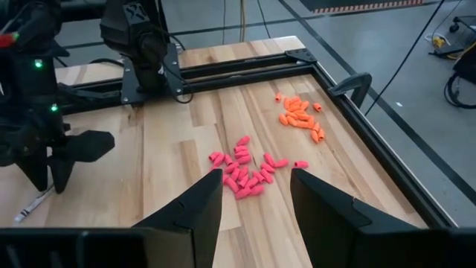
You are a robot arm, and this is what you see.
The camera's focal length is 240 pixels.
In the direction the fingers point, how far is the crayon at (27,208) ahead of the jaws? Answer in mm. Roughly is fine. 198 mm from the fingertips.
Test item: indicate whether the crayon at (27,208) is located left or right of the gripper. Left, as far as I can tell.
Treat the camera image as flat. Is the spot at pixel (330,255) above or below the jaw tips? In the camera image, the spot at pixel (330,255) is below the jaw tips.
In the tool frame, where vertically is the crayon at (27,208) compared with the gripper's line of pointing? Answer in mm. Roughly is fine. Jog 171 mm down.
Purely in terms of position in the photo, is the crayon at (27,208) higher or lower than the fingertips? In the photo, the crayon at (27,208) appears lower than the fingertips.
